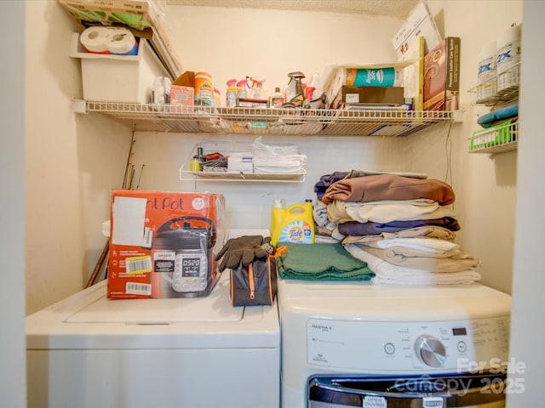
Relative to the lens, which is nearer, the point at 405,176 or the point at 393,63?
the point at 405,176

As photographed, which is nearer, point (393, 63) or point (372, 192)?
point (372, 192)

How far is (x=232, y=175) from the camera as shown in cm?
127

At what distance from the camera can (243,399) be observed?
1.88 ft

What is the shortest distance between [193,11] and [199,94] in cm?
79

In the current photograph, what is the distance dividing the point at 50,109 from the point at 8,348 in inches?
35.5

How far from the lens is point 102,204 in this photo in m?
1.14

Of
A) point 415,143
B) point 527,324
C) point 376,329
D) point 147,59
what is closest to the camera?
point 527,324

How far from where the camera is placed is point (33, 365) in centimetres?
56

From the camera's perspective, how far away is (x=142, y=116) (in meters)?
1.13

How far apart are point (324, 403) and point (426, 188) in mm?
771

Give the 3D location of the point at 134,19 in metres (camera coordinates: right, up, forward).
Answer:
(-0.60, 0.81, 0.93)

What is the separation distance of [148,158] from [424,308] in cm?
157

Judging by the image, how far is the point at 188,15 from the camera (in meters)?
1.39

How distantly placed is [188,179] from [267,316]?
97 centimetres

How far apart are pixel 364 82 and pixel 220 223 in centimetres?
99

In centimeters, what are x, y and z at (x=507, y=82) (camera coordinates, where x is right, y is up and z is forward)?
(78, 41, 71)

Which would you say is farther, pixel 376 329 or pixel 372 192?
pixel 372 192

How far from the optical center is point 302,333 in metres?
0.56

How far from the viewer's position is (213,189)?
55.8 inches

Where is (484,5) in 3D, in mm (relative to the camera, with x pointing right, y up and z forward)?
(907, 853, 914)

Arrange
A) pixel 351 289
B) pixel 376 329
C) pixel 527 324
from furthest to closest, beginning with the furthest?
pixel 351 289 → pixel 376 329 → pixel 527 324

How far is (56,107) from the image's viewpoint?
2.91ft
